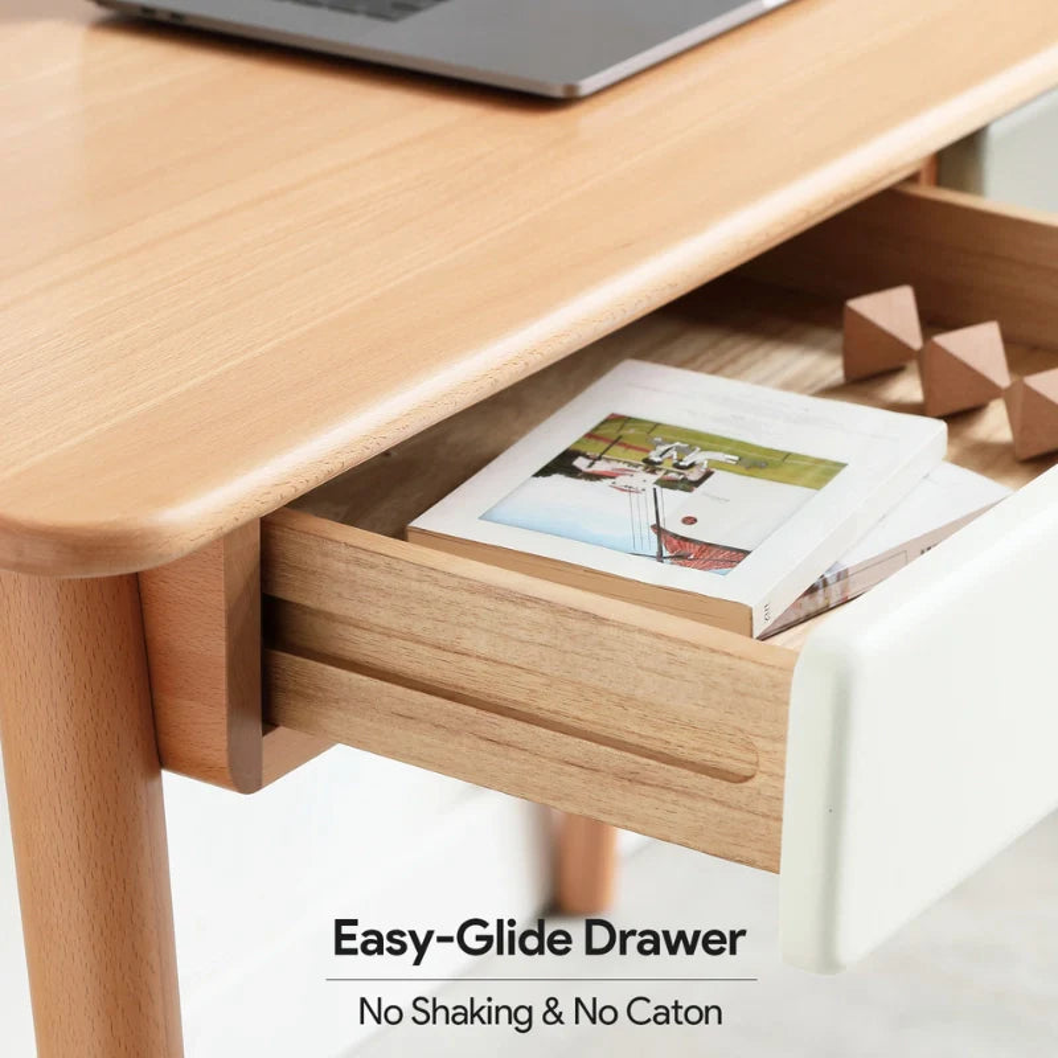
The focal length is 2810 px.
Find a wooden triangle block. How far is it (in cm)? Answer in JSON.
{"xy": [963, 369], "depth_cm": 112.1}
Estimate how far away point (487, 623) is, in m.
0.90
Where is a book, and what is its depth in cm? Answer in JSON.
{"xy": [689, 491], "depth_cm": 102.7}
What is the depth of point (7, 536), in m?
0.80
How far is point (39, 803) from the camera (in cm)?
96.0
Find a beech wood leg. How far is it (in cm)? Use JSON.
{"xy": [586, 865], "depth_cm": 164.5}
